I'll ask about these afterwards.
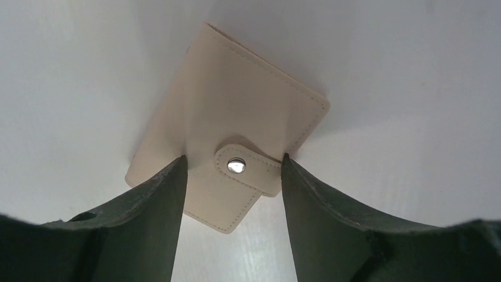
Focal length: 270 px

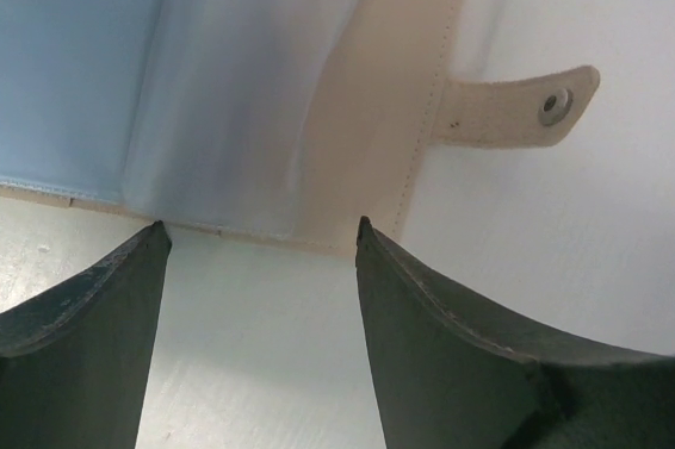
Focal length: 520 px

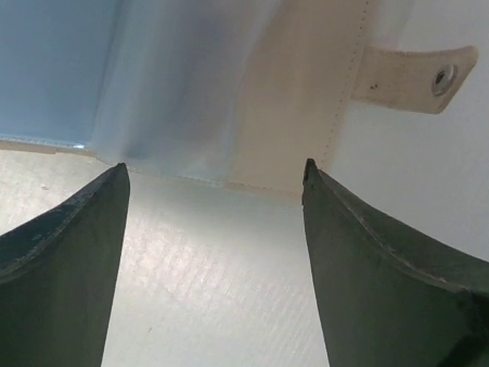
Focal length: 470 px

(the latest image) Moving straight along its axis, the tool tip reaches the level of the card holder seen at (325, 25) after 0.055 metres.
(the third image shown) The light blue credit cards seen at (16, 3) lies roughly 0.082 metres from the fingertips.
